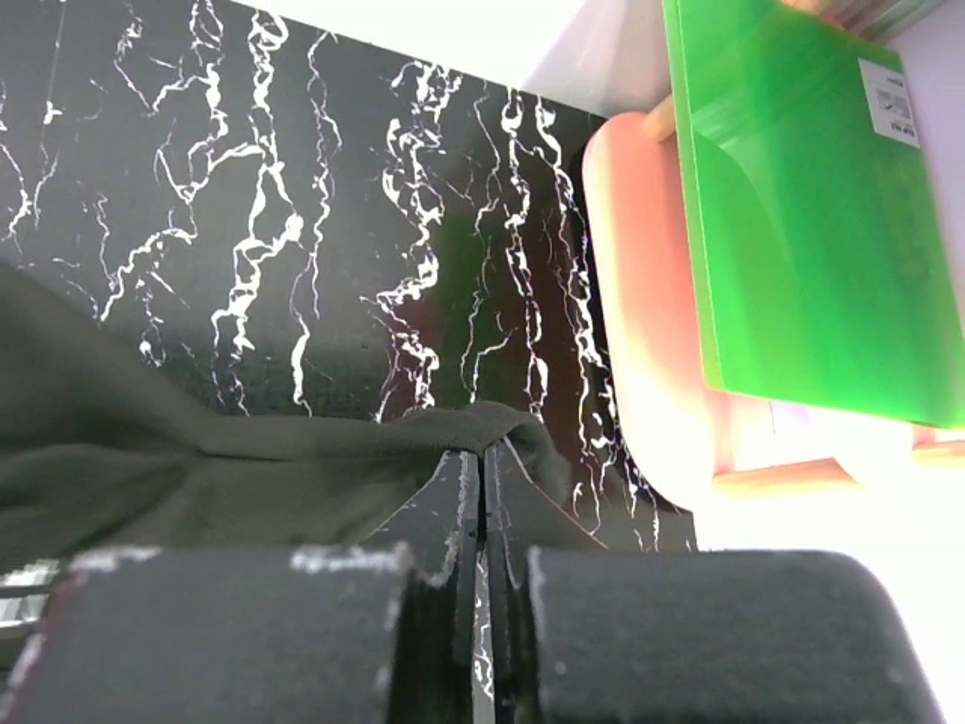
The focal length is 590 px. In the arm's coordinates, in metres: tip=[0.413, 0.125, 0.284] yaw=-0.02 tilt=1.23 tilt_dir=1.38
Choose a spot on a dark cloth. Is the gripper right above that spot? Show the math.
Dark cloth: at (95, 406)
Where the gripper would land: (303, 518)
Error right in the image ≈ -0.118 m
Error up in the image ≈ 0.049 m
Image right, in the arm's axes = (cos(yaw), sin(yaw)) = (cos(-0.02), sin(-0.02)) = (1.000, -0.020)
Image up, in the arm's axes = (-sin(yaw), cos(yaw)) = (0.020, 1.000)
Move = error right × image right + error up × image up = -0.118 × (1.000, -0.020) + 0.049 × (0.020, 1.000) = (-0.117, 0.051) m
Target = tip + move = (0.413, 0.125) + (-0.117, 0.051) = (0.296, 0.176) m
Length of the move = √((-0.117)² + 0.051²) = 0.128 m
Lined up (within 0.02 m)? 0.128 ≥ 0.02, so no
